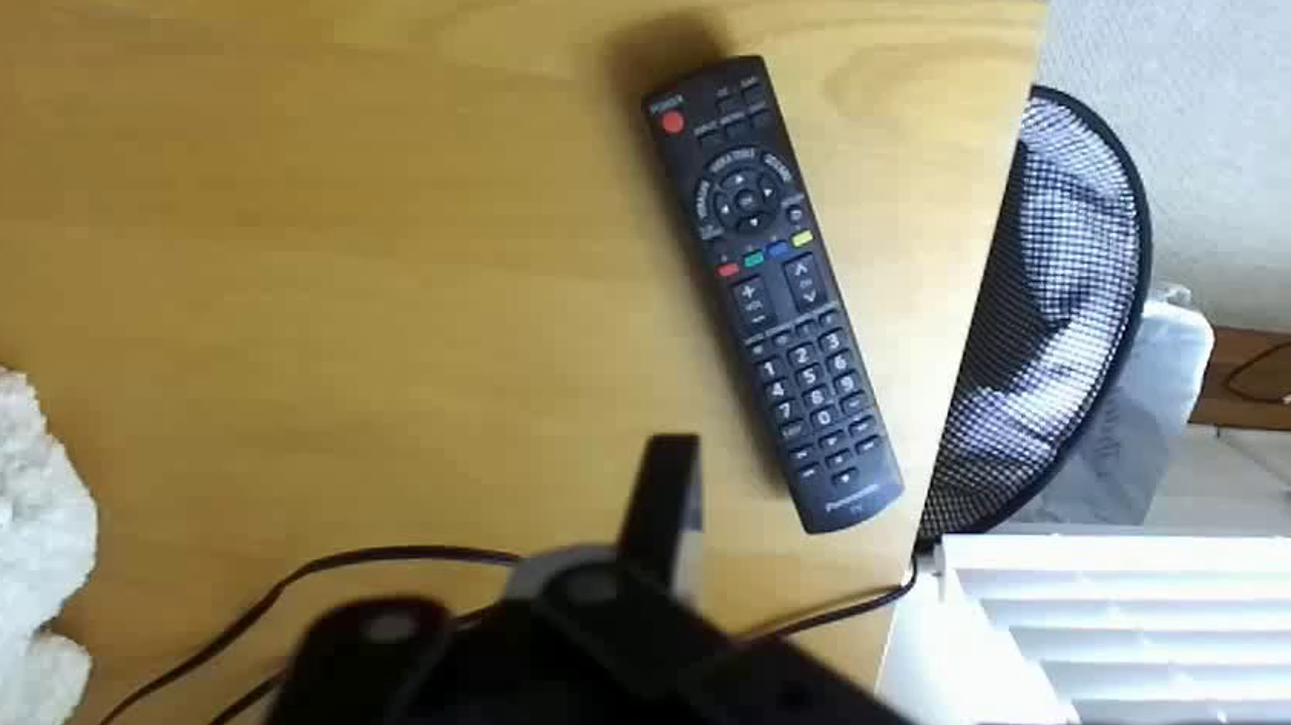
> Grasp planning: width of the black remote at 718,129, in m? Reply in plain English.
For the black remote at 718,129, the width is 0.046 meters.
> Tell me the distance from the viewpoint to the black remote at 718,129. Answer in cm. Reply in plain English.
Along the camera's viewing axis, the black remote at 718,129 is 42.0 centimeters out.
